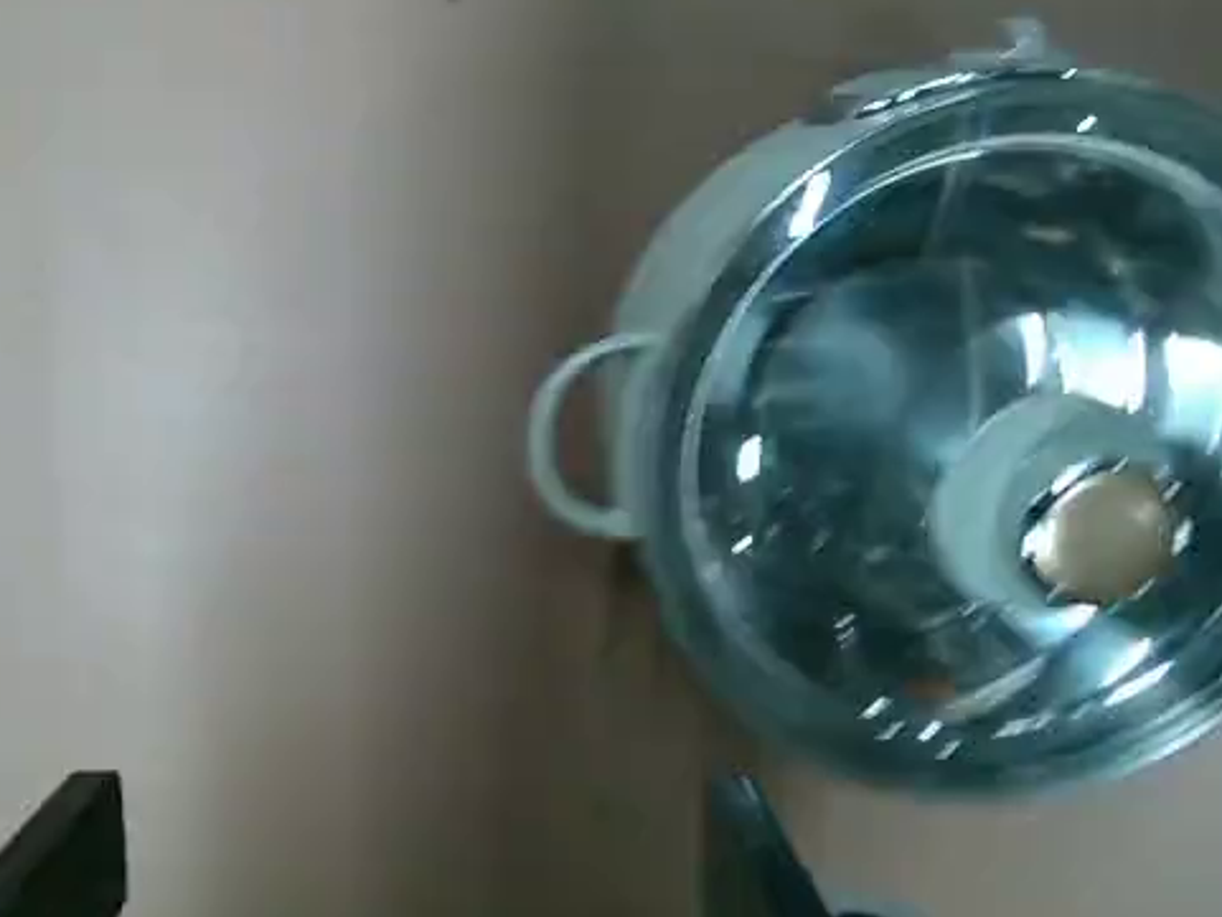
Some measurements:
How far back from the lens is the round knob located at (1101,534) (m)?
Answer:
0.254 m, roughly.
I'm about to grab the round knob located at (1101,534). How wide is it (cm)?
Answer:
Probably around 3.6 cm.
